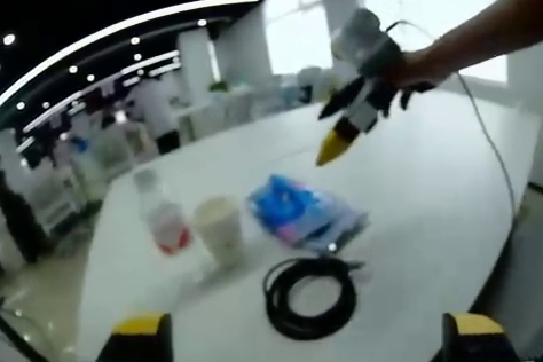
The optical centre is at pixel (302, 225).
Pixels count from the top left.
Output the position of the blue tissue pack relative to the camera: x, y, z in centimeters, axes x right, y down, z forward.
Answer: [-0.1, -0.4, 35.4]
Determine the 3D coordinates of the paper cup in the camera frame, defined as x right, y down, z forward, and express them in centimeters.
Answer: [-11.0, 1.8, 30.0]
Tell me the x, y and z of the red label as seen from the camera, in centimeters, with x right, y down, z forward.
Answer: [-15.3, 3.1, 28.2]
